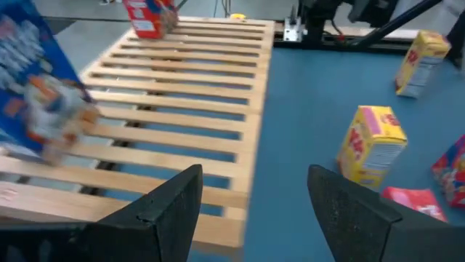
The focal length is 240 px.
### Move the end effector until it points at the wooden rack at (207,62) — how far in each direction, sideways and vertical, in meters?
0.050 left; 0.036 up

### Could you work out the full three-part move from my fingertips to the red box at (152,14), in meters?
0.135 left; 0.104 up; 0.299 forward

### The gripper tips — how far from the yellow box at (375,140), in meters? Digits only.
0.244

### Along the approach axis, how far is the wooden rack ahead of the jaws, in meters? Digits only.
0.258

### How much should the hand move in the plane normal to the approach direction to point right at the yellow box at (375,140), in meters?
0.164 right; 0.052 down

